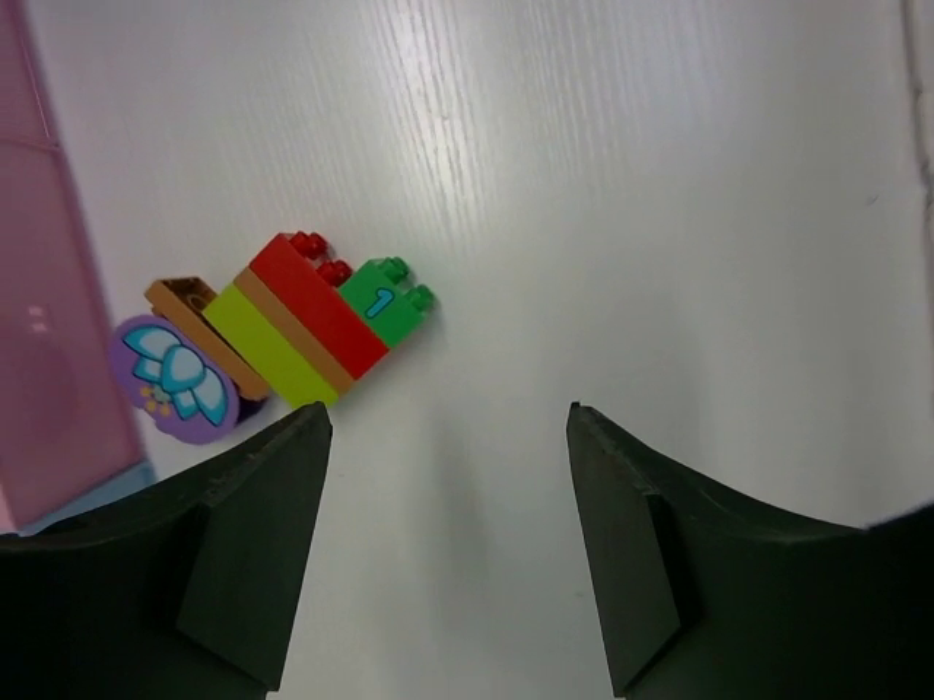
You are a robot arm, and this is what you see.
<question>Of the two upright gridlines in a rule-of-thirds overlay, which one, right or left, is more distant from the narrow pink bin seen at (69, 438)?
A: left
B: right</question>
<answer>B</answer>
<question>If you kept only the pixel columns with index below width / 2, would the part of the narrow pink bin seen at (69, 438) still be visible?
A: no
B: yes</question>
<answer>B</answer>
